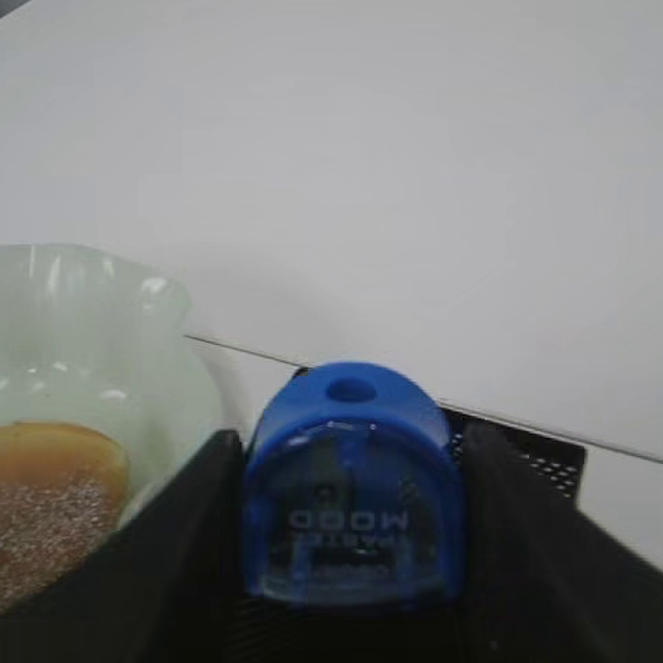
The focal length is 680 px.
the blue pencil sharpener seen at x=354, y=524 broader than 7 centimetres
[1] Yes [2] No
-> 2
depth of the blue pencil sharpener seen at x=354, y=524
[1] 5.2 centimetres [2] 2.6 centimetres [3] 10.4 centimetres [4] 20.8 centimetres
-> 3
